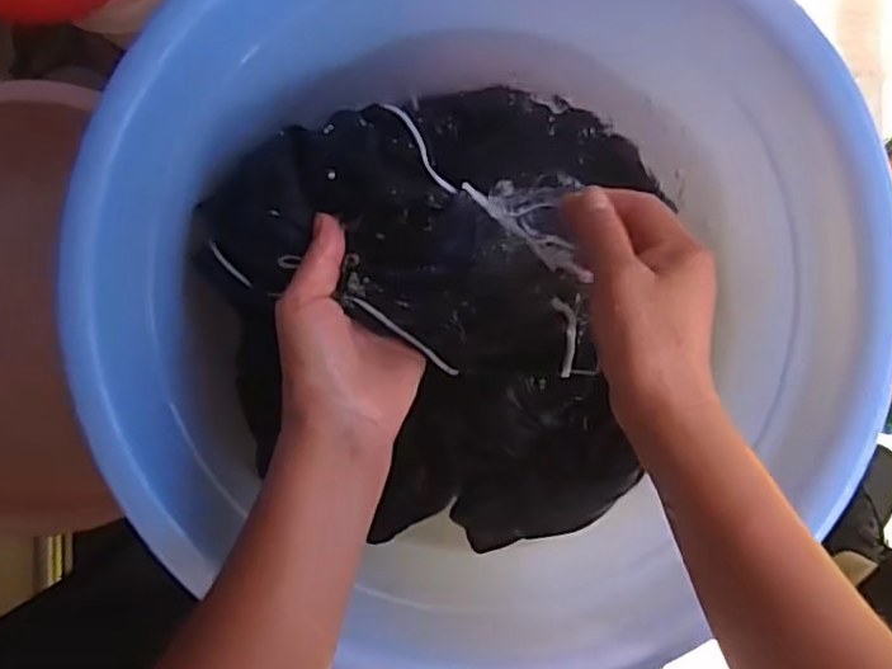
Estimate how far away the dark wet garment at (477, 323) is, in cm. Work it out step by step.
Edge pixels: (205, 196), (662, 196)
Physical span ~ 26.2 cm
Apparent span = 662 - 205 = 457 px
Focal length ~ 730 px
Distance from the camera = focal length * physical span / apparent span = 730 * 26.2 / 457 = 41.9 cm
